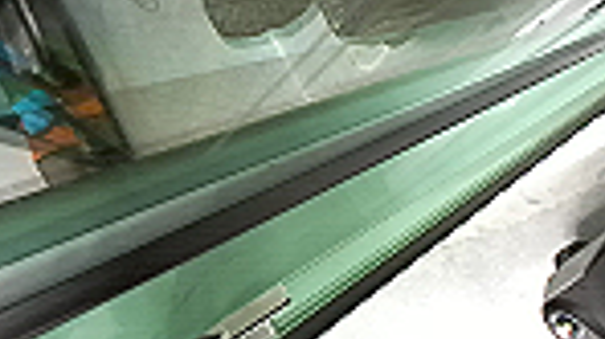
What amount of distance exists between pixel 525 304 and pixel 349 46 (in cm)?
102.1

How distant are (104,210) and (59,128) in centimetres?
4.6

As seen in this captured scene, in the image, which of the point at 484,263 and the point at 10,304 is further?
the point at 484,263

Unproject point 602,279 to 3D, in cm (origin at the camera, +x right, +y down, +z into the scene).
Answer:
(55.2, 20.3, 68.2)

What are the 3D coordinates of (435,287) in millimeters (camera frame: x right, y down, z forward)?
(345, 309, 960)

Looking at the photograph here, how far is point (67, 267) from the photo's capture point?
0.531ft

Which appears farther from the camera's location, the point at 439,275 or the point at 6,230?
the point at 439,275

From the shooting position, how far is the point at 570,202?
42.89 inches

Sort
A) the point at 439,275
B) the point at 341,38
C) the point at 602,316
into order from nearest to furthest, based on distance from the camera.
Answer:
the point at 341,38
the point at 602,316
the point at 439,275

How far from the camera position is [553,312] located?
709 mm

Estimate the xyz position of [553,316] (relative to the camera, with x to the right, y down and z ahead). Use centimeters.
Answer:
(48.2, 28.3, 70.9)

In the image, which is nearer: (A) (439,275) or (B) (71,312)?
(B) (71,312)

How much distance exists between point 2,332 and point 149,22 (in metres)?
0.137

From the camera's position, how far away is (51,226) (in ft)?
0.505

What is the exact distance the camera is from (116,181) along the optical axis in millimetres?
166

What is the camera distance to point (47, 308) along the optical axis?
0.154 metres

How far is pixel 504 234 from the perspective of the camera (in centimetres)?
103.5

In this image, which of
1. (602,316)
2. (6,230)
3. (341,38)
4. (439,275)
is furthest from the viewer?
(439,275)

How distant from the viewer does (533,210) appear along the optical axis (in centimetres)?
107.3

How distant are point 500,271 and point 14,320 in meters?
1.090

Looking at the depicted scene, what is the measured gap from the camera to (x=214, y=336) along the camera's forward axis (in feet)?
0.356

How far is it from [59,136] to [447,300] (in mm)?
1002

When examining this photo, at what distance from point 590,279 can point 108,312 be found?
32.59 inches
